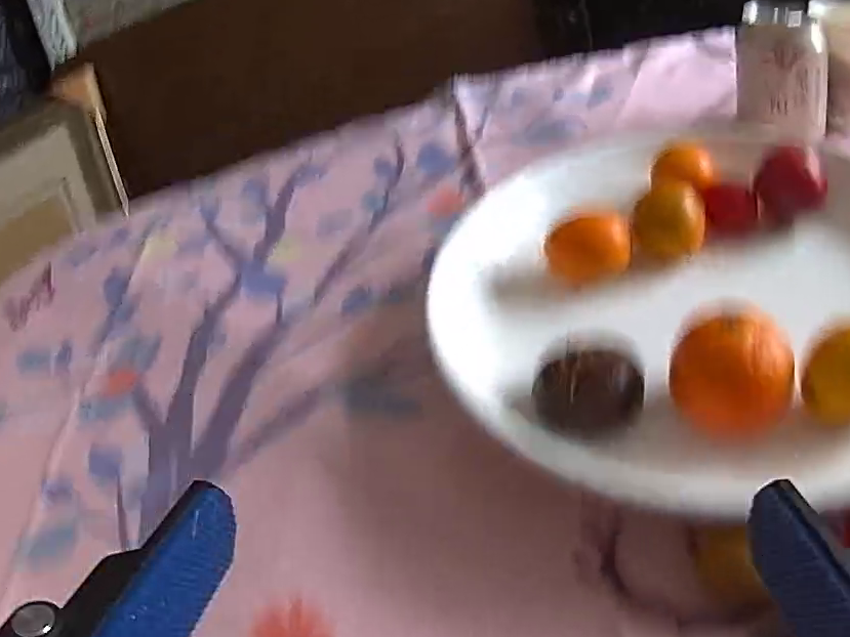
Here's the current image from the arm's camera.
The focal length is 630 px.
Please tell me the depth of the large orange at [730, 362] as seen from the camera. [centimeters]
About 19.3 centimeters
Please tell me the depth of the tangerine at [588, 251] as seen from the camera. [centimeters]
About 27.7 centimeters
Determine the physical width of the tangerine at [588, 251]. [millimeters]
About 40 millimeters
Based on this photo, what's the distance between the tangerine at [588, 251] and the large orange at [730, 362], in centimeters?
About 10.0 centimeters
